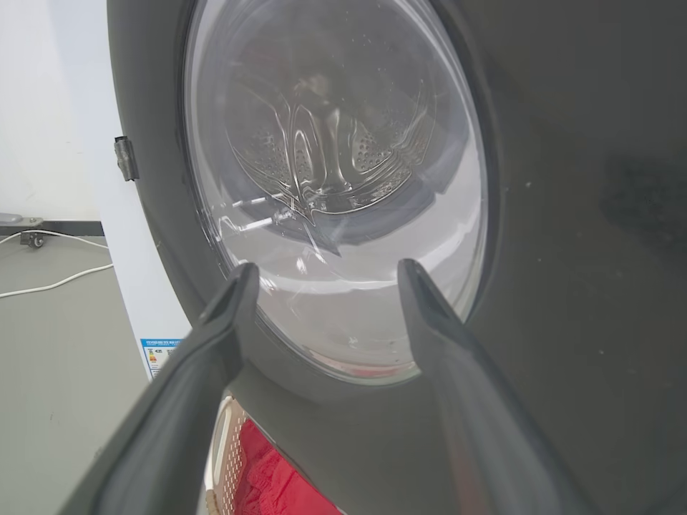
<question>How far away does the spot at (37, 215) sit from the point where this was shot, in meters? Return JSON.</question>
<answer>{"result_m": 1.009}</answer>
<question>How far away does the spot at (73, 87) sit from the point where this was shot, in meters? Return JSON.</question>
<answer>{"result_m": 0.354}</answer>
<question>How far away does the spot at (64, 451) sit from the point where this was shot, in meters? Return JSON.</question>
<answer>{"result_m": 0.542}</answer>
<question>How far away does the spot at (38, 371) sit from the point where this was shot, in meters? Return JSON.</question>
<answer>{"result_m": 0.659}</answer>
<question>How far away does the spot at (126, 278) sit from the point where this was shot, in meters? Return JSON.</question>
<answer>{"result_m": 0.493}</answer>
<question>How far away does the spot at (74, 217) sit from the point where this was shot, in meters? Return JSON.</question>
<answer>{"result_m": 1.030}</answer>
